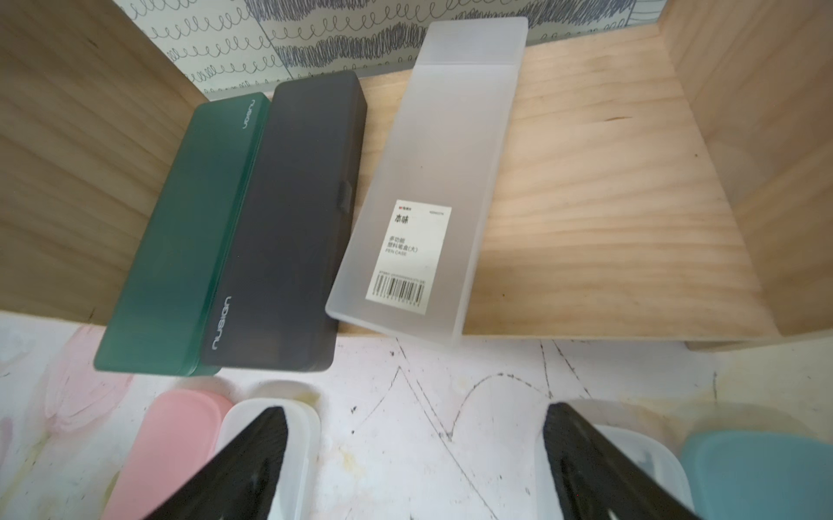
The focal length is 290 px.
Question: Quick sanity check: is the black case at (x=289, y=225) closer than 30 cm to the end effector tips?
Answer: yes

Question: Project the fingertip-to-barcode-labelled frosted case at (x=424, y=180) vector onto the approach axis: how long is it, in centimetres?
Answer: 10.5

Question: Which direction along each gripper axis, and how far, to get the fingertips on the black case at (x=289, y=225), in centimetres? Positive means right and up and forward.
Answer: [-7.6, +2.4, +10.2]

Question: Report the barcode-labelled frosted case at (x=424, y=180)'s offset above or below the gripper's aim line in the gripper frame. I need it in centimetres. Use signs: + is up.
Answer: +4.9

